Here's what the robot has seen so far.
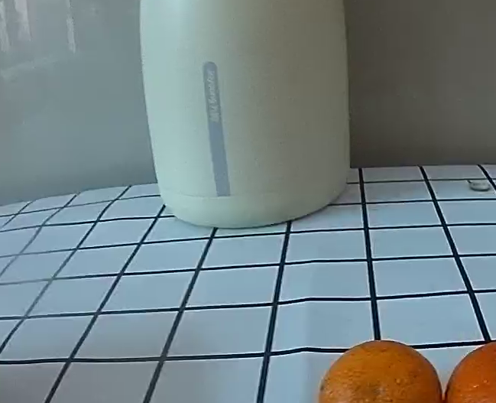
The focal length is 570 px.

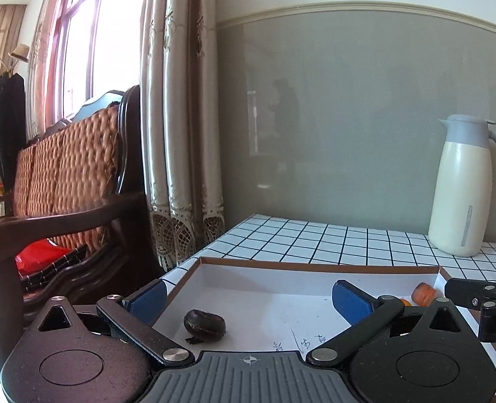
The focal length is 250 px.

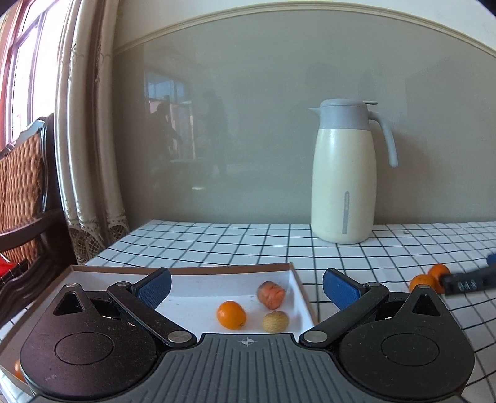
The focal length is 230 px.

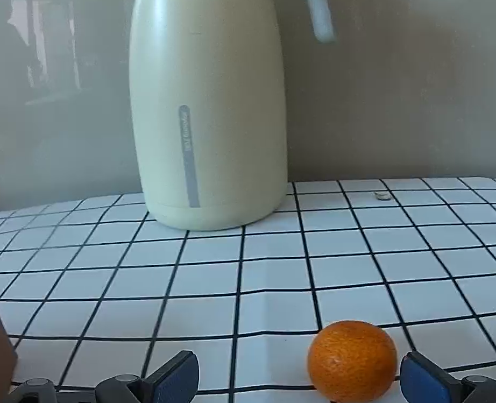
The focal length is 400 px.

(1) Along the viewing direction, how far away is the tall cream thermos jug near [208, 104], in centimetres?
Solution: approx. 29.3 centimetres
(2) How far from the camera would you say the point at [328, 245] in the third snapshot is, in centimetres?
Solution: approx. 42.8 centimetres
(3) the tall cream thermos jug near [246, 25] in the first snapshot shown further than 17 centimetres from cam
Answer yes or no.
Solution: yes
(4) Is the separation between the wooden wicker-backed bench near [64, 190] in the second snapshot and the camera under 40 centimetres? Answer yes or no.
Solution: no
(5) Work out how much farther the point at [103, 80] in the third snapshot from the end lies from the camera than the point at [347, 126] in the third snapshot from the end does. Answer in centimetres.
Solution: approx. 52.3 centimetres
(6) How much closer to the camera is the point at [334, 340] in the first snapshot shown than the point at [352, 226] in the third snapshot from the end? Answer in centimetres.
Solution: 33.7 centimetres
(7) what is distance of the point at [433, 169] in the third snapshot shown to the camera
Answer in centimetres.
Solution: approx. 44.4 centimetres
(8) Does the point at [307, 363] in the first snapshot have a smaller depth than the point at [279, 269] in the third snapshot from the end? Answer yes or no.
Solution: yes
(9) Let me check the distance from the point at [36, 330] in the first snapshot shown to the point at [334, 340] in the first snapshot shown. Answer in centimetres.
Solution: approx. 15.9 centimetres
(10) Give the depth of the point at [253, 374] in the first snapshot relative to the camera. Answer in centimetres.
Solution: approx. 22.6 centimetres
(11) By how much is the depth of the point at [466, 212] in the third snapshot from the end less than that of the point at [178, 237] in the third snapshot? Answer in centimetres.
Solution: 16.6 centimetres
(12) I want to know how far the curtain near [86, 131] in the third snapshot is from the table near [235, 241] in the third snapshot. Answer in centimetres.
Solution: approx. 50.4 centimetres
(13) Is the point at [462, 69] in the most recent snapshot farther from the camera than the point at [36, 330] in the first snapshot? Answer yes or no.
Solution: yes
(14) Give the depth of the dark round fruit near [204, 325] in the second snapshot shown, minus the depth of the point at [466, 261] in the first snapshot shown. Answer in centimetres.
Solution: -6.8 centimetres
